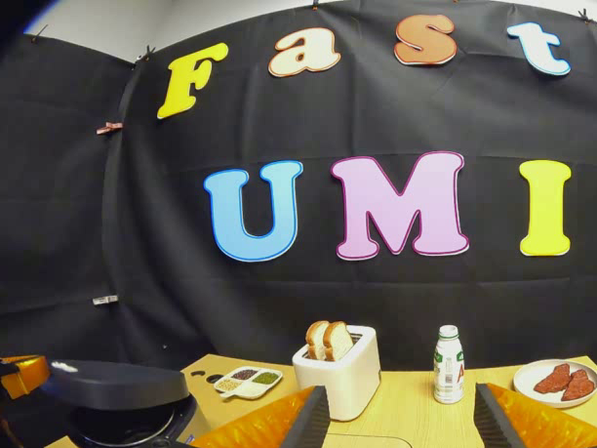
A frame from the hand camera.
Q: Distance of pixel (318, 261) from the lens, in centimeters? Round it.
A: 87 centimeters
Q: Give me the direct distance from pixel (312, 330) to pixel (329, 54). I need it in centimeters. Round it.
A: 91 centimeters
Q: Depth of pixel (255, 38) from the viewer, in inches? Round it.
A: 39 inches
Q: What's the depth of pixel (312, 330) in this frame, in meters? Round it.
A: 0.58 meters
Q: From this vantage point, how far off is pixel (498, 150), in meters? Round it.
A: 0.73 meters
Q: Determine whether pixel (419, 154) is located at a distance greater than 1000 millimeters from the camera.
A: no
